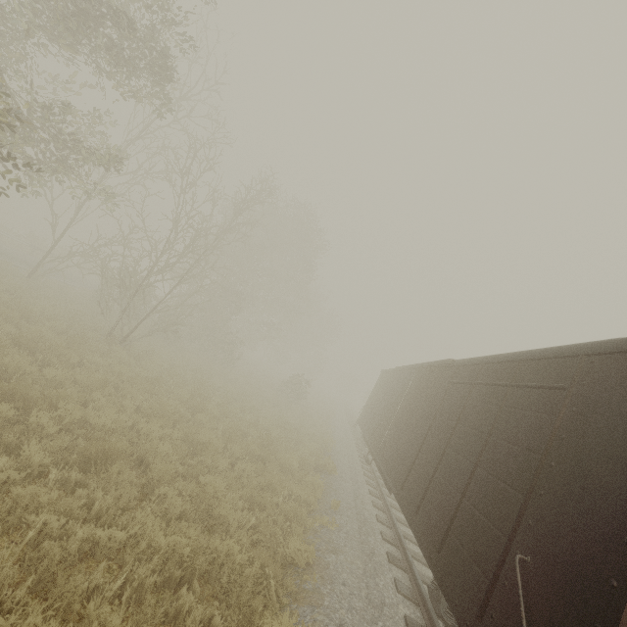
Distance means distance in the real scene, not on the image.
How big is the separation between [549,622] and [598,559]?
0.72m

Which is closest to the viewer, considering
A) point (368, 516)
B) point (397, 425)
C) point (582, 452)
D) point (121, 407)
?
point (582, 452)

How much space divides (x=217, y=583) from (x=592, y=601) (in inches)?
176

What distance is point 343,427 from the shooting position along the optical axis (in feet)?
78.5

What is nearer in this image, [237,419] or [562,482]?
[562,482]

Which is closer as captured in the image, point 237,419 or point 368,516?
point 368,516

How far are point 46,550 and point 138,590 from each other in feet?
3.93

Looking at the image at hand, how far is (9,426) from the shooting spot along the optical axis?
5.39m

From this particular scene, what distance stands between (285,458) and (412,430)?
13.6 feet

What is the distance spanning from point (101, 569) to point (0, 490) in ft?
6.28

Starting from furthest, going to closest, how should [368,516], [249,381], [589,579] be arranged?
[249,381]
[368,516]
[589,579]

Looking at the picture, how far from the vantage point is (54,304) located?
14617 millimetres

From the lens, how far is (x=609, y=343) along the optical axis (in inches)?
138

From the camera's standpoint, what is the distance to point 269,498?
750 cm

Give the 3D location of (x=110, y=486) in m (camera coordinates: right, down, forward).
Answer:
(-3.32, 2.82, 5.11)

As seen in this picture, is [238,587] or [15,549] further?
[238,587]

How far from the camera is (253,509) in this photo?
6.94 meters

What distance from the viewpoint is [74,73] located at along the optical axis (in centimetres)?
1110

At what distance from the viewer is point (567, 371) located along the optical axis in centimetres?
400

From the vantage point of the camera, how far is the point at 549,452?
363 centimetres

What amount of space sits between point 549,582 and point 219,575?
432 centimetres

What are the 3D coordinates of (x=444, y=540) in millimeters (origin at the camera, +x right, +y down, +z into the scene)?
(1956, 3391, 4688)
